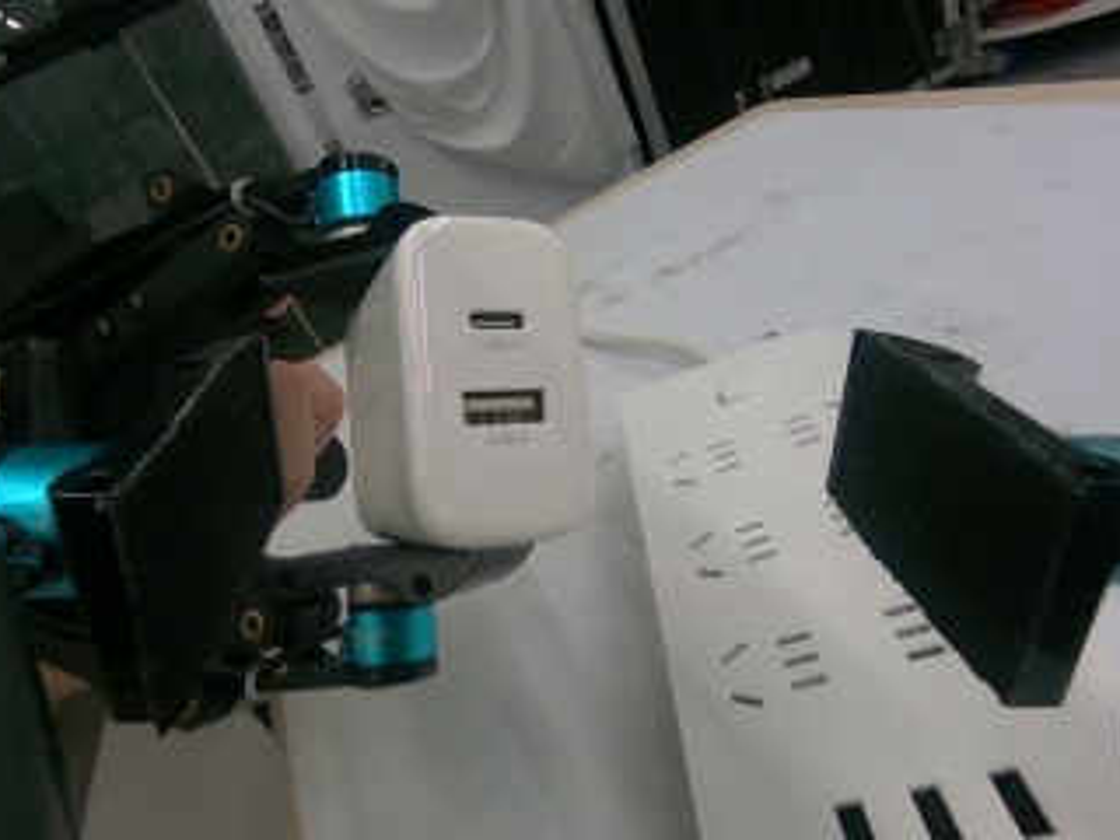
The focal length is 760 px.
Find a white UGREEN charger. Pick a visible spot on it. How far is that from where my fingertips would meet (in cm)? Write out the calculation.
Where the fingertips would meet: pixel (557, 462), depth ≈ 11.2 cm
White UGREEN charger: pixel (467, 407), depth ≈ 10.4 cm
Ahead = object depth - fingertip depth = 10.4 - 11.2 = -0.8 cm
Right of the fingertips ≈ -1.3 cm
Down from the fingertips ≈ -0.8 cm
Straight-line distance = sqrt(ahead^2 + right^2 + down^2) = sqrt((-0.8)^2 + (-1.3)^2 + (-0.8)^2) = 1.7 cm
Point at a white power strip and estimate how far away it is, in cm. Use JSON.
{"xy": [855, 743], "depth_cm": 15.4}
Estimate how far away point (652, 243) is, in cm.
50.9
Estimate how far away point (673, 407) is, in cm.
28.1
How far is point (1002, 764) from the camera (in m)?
0.140
